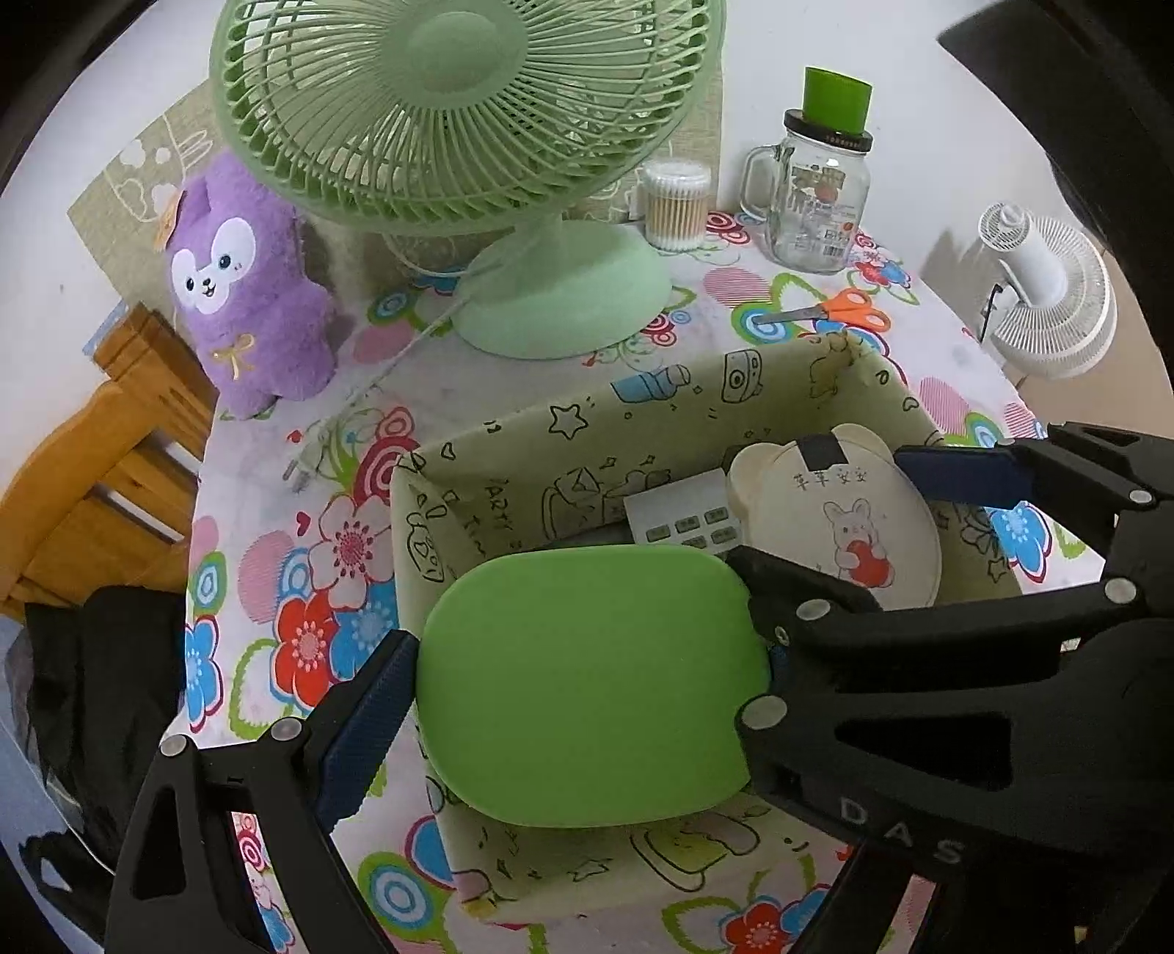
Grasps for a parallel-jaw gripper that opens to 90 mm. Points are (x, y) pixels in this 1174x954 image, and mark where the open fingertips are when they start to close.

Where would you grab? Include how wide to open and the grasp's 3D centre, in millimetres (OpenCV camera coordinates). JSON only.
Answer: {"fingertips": [[295, 448], [338, 460]], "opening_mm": 50, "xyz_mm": [-193, -41, 271]}

